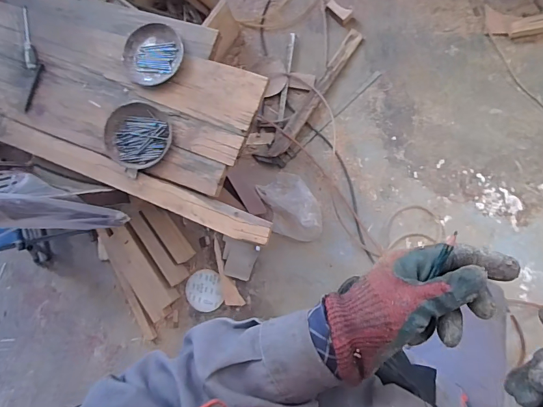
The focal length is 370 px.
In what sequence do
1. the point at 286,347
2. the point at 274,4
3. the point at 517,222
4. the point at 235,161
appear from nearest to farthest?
the point at 286,347, the point at 235,161, the point at 517,222, the point at 274,4

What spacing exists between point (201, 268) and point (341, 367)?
1310 mm

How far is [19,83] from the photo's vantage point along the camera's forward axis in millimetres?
1200

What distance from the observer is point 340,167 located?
144.7 cm

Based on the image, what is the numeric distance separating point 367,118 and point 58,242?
1421mm

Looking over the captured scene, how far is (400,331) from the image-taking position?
0.29 metres

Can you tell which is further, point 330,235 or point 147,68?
point 330,235

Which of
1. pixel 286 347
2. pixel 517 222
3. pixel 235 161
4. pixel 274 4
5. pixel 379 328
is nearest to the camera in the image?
pixel 379 328

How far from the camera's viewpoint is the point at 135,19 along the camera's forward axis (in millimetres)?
1139

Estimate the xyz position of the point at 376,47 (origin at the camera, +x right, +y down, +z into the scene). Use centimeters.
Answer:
(42.1, -62.9, 142.6)

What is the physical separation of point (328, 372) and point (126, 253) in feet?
4.45

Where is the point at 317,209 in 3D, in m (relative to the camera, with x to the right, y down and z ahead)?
(0.181, 0.018, 1.423)

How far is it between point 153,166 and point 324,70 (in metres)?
0.77

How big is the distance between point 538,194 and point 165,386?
1443 millimetres

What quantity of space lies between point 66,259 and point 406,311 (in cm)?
161.6

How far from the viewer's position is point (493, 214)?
4.364 feet

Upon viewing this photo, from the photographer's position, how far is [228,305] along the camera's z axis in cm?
150.7

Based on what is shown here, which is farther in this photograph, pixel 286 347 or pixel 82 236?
pixel 82 236

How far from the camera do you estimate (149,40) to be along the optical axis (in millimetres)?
1124

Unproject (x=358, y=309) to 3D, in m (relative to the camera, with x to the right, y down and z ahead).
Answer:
(0.072, 0.087, 0.306)

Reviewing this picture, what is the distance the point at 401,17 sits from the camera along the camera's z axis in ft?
4.61

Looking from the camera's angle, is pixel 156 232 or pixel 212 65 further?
pixel 156 232

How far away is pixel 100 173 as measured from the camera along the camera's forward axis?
1.18 metres
